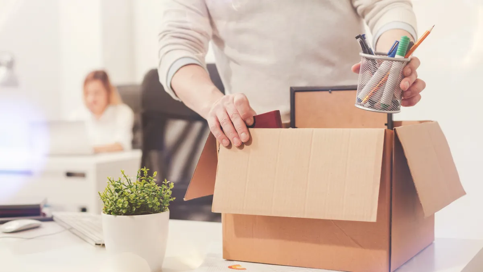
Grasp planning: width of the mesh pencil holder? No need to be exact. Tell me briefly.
0.07 m
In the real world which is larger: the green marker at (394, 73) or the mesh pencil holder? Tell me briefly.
The green marker is bigger.
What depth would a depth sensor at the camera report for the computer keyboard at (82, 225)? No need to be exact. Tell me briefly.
Roughly 1.54 m from the viewpoint.
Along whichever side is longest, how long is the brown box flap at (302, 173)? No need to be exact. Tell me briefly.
Roughly 0.29 m.
